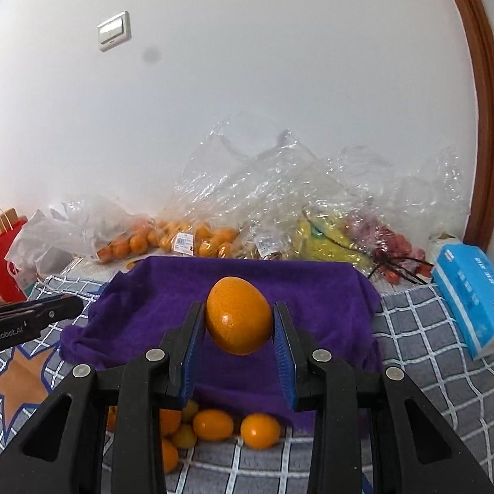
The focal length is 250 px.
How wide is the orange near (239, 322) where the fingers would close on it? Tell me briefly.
Best guess: 3.0 cm.

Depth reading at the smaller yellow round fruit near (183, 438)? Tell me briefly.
That's 16.4 cm.

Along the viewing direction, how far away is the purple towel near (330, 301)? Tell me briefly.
The depth is 29.9 cm.

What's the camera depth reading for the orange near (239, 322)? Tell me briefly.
It's 10.4 cm away.

